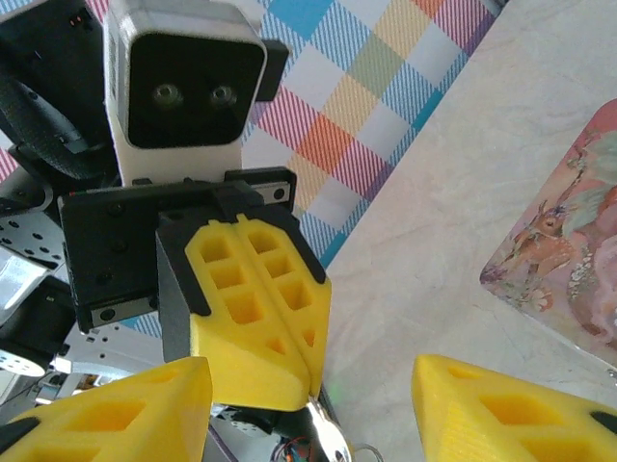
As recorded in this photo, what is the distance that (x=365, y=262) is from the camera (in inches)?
25.01

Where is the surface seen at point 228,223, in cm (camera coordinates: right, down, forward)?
(-2.7, -0.3, 13.5)

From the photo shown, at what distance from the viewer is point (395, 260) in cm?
56.7

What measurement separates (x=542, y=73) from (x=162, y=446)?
602 mm

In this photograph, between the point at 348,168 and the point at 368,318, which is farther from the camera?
the point at 348,168

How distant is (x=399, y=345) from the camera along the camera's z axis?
1.556 feet

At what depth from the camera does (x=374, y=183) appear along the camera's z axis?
791 millimetres

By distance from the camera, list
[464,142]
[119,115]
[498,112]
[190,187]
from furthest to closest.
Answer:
1. [464,142]
2. [498,112]
3. [190,187]
4. [119,115]

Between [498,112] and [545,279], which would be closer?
[545,279]

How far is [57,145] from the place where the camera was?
18.3cm

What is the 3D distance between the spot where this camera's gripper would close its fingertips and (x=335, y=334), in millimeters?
532

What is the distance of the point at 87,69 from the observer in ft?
0.556

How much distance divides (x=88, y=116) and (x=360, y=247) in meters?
0.543

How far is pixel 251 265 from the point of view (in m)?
0.125

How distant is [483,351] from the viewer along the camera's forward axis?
0.372m

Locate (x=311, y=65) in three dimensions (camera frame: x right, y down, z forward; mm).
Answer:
(14, -305, 692)

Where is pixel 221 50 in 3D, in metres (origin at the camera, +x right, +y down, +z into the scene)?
(-0.024, -0.053, 0.110)

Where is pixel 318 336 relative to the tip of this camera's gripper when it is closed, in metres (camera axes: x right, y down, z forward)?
(0.003, -0.003, 0.024)

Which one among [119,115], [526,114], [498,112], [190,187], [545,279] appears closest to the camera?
[119,115]

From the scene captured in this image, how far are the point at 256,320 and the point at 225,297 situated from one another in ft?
0.040

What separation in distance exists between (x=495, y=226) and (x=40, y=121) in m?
0.436

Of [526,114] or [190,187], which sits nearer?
[190,187]

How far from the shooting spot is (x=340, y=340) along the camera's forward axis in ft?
1.921

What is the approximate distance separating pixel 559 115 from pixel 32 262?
21.25 inches

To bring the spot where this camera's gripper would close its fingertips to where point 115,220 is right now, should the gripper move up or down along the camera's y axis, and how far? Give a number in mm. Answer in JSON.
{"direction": "up", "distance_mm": 39}

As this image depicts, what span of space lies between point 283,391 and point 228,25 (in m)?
0.109

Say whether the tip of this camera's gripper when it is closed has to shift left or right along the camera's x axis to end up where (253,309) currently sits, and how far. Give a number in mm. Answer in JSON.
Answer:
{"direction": "left", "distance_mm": 17}
